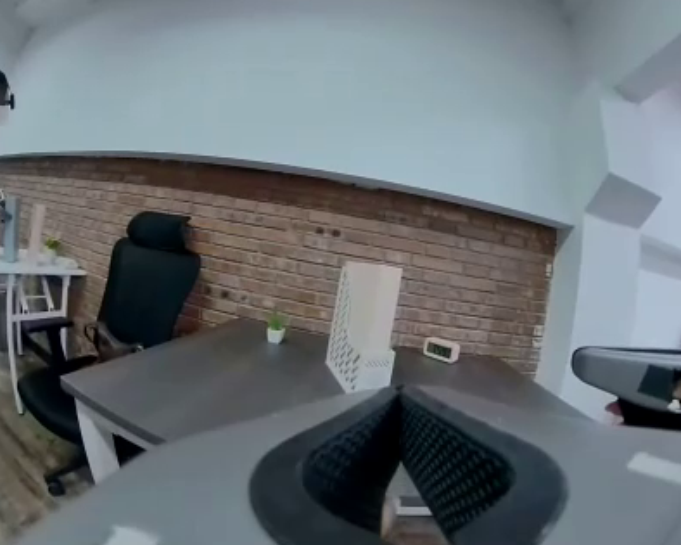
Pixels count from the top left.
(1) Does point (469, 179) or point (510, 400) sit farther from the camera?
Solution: point (469, 179)
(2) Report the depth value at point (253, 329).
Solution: approximately 105.8 centimetres
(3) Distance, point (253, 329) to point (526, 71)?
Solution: approximately 182.3 centimetres
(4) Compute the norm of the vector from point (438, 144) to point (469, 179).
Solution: approximately 20.1 centimetres
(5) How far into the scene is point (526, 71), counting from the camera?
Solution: approximately 92.0 centimetres
